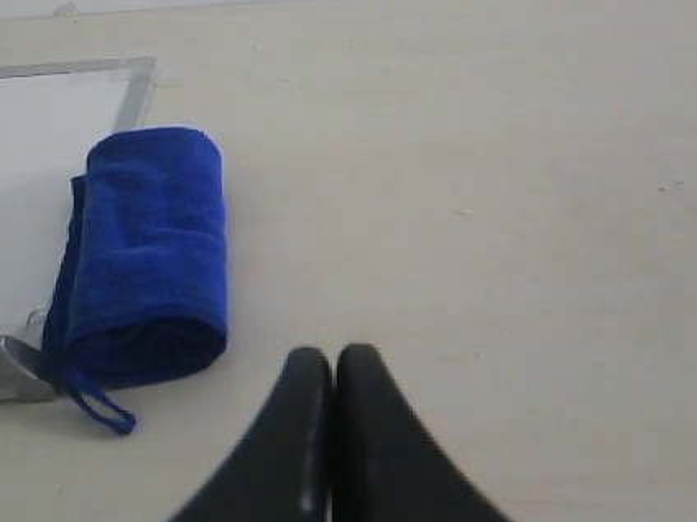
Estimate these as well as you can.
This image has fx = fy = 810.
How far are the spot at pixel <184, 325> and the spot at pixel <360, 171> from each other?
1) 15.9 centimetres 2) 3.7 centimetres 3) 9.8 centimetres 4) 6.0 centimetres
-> 1)
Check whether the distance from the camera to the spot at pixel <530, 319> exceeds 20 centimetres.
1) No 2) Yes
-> 2)
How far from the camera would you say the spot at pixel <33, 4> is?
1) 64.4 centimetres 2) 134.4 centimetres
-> 1)
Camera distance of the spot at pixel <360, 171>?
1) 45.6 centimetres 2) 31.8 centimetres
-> 1)
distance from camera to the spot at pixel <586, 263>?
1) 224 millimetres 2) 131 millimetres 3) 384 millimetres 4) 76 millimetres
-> 3)
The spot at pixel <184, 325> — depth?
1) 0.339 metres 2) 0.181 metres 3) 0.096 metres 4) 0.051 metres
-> 1)
